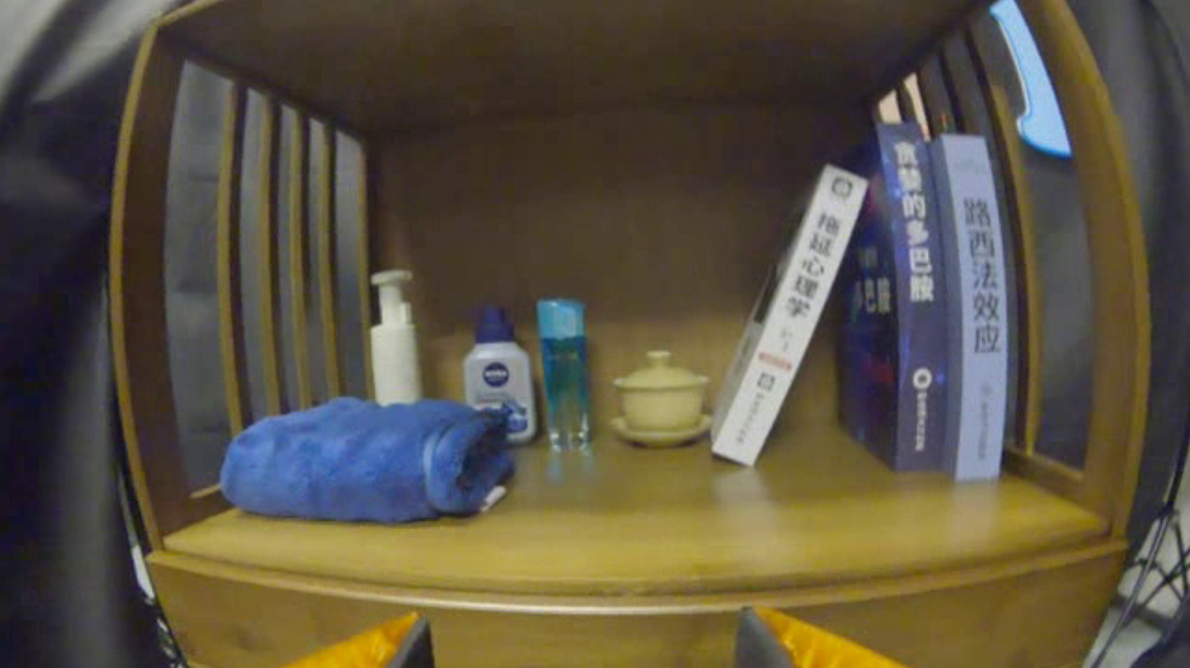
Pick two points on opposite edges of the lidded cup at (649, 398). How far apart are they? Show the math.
Physical size ≈ 7.3 cm
Opposite edges: (617, 398), (708, 398)
Apparent size = 708 − 617 = 91 px
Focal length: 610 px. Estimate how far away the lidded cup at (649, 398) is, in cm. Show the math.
Depth = focal length × physical size ÷ apparent size = 610 × 7.3 ÷ 91 = 48.9 cm
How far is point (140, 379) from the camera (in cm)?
28.0
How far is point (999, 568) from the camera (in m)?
0.223
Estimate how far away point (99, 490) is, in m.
0.551
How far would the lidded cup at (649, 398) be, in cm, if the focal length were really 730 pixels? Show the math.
Depth = focal length × physical size ÷ apparent size = 730 × 7.3 ÷ 91 = 58.6 cm
